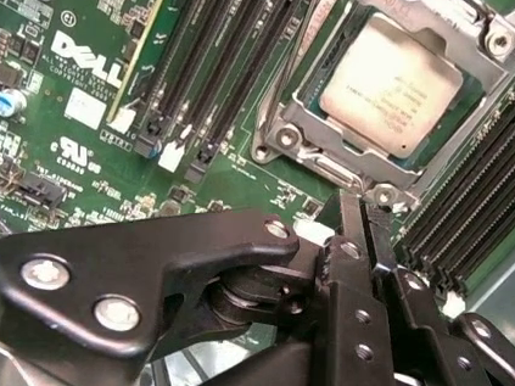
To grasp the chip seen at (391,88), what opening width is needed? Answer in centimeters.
4.2cm
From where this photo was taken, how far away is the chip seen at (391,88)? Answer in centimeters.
17.5cm
